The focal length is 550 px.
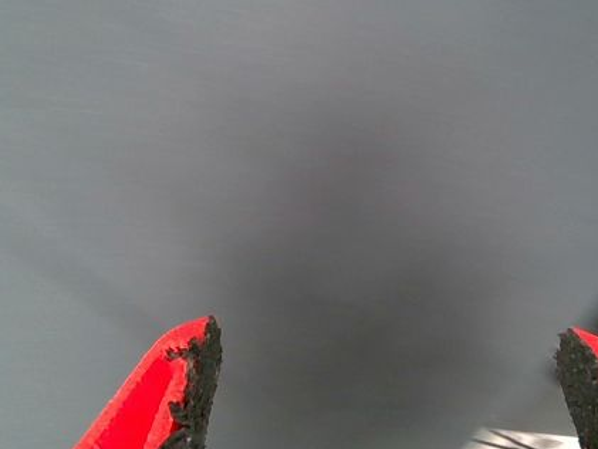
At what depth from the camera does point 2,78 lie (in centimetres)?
17.7

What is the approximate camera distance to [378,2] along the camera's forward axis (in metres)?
0.184

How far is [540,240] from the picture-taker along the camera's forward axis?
20.5 centimetres

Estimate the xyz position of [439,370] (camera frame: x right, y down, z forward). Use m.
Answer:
(0.054, 0.056, 0.209)

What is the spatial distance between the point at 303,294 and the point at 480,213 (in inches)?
2.82

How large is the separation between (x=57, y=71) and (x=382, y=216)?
0.384ft

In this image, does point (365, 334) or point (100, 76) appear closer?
point (100, 76)

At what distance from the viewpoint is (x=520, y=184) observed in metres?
0.200

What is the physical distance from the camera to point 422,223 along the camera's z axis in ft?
0.652

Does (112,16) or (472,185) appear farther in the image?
(472,185)

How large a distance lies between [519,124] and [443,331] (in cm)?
8.2

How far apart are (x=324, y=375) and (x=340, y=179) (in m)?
0.072

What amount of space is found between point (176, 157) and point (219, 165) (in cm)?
1.4

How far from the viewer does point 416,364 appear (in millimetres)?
207

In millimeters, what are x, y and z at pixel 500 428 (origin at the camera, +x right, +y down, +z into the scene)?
(80, 81, 215)

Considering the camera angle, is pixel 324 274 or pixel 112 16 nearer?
pixel 112 16

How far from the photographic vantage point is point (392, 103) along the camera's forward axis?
19.0cm

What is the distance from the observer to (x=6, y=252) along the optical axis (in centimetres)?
18.7

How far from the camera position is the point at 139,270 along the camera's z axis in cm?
19.2

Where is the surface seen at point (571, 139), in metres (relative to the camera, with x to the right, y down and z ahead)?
(0.102, -0.032, 0.199)

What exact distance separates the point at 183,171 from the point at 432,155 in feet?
0.284
